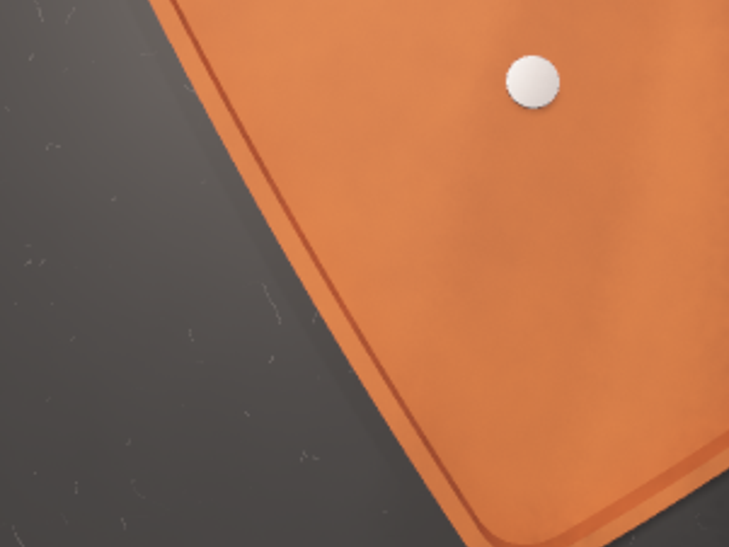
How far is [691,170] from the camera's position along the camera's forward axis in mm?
264

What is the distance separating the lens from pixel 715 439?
0.27m

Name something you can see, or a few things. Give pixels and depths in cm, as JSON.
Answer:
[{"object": "tray", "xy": [492, 223], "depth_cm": 27.2}, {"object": "coin", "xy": [534, 81], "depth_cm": 26.6}]

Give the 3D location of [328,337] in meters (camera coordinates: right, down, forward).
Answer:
(-0.013, 0.023, 0.283)

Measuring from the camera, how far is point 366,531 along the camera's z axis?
0.28m

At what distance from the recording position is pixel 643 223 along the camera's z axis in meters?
0.27

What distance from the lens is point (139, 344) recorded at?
0.29 meters

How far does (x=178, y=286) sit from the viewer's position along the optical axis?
0.29 meters

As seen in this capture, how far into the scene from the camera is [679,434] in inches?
10.57

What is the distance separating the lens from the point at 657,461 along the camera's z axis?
27.0cm
